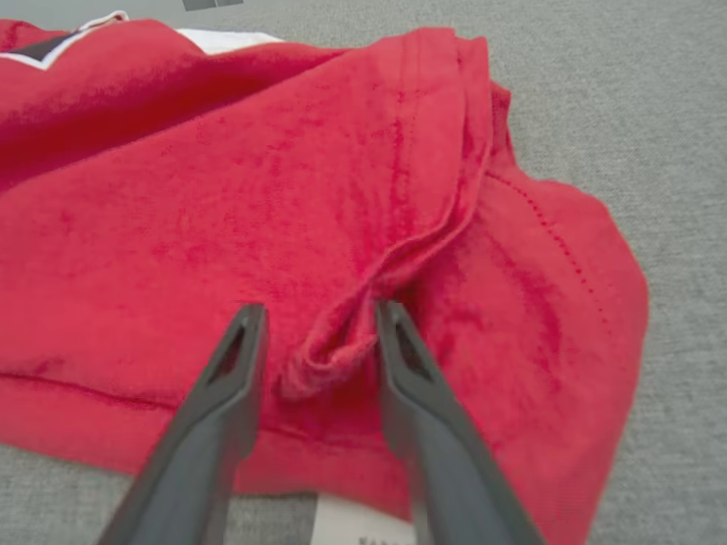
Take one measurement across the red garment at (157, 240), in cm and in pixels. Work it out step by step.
Real size ≈ 12.4 cm
Edge pixels: (115, 468), (194, 46)
Size in pixels = √((194 − 115)² + (468 − 46)²) = 429 px
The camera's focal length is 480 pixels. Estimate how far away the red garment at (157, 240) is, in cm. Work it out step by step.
Depth = focal length × real size ÷ size in pixels = 480 × 12.4 ÷ 429 = 13.9 cm
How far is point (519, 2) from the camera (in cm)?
24.1
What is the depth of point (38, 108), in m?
0.144
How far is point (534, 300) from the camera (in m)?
0.109
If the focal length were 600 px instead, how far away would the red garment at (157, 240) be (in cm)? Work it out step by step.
Depth = focal length × real size ÷ size in pixels = 600 × 12.4 ÷ 429 = 17.3 cm
